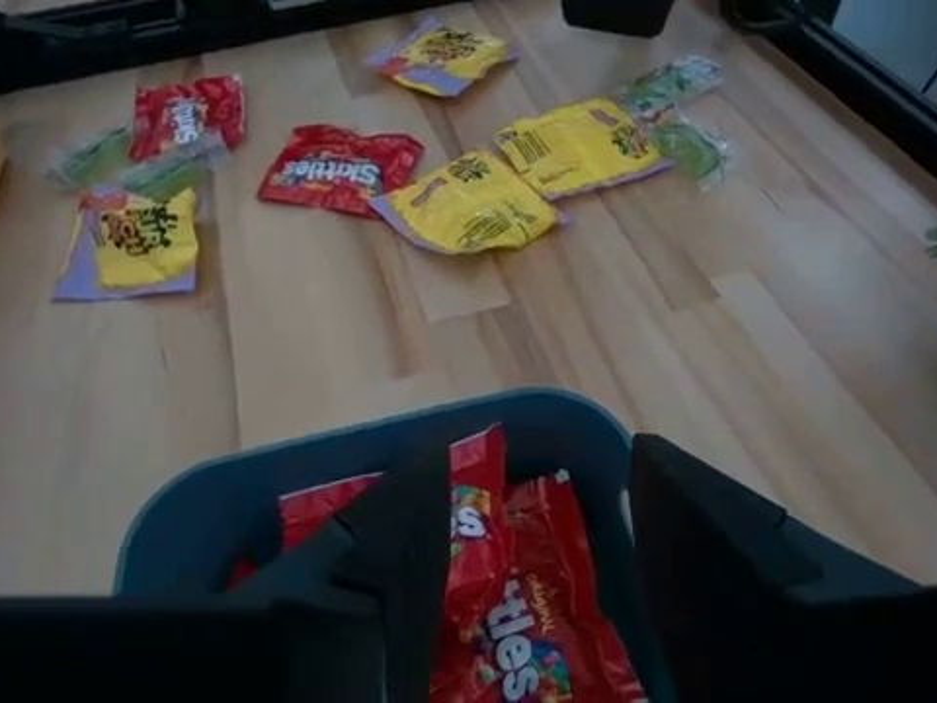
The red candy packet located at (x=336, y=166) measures 81 mm across.
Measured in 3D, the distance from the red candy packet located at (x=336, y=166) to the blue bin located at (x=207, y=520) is 226 mm.
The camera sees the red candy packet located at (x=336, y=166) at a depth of 363 mm.
